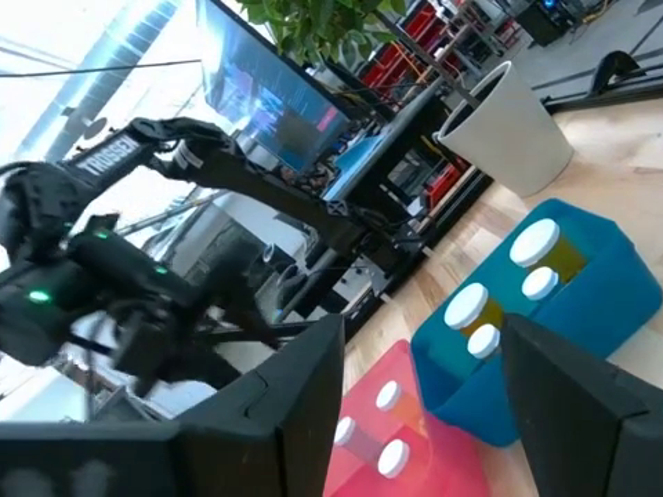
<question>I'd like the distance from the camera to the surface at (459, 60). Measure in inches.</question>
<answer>171.3 inches.</answer>
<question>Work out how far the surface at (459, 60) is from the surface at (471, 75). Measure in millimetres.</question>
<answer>195 millimetres.</answer>
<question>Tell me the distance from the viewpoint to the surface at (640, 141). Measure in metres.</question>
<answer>0.443 metres.</answer>
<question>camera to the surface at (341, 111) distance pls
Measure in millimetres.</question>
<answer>1078 millimetres.</answer>
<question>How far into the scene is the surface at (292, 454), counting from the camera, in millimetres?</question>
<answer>69 millimetres.</answer>
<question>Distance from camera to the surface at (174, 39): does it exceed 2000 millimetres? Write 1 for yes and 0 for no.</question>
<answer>1</answer>
